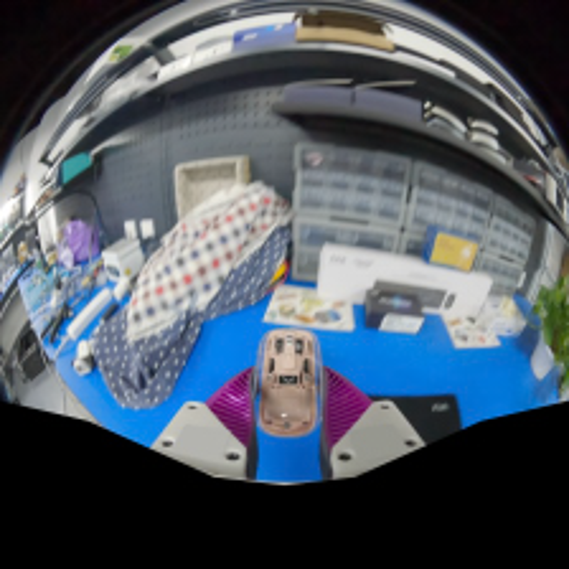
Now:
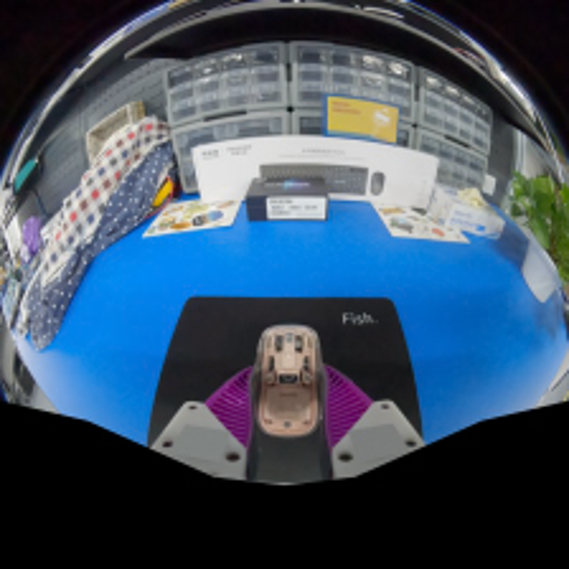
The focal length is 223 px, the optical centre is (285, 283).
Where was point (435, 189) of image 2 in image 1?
[485, 303]
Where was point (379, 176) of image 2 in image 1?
[452, 296]
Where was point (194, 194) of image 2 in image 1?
[304, 282]
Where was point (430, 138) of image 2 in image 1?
[489, 259]
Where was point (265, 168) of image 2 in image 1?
[379, 283]
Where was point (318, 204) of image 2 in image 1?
[416, 323]
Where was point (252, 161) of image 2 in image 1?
[371, 275]
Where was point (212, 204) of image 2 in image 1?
[326, 300]
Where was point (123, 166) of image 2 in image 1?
[244, 240]
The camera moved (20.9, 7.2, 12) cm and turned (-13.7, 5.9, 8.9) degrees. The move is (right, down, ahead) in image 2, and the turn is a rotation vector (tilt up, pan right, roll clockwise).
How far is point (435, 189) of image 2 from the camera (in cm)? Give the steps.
Same point in image 1: (485, 303)
Lens distortion: too large to triangulate
Depth ~ 39.3 cm
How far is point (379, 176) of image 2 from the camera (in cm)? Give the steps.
Same point in image 1: (452, 296)
Lens distortion: too large to triangulate
Depth ~ 40.3 cm
